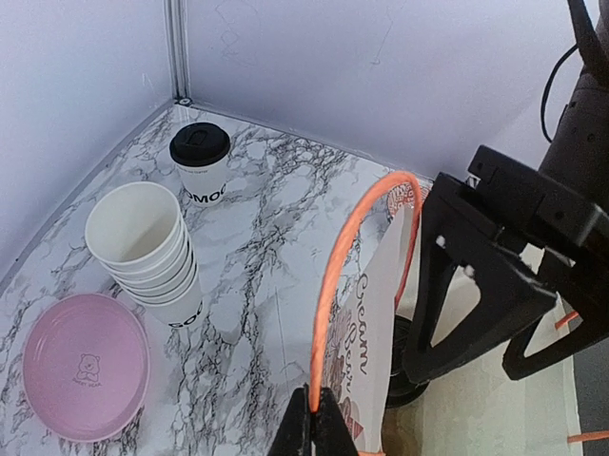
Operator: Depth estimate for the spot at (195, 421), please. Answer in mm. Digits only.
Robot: 321
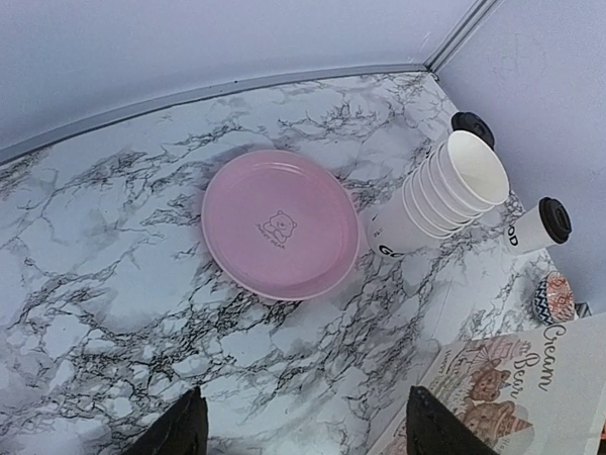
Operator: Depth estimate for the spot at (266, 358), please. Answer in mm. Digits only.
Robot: 359
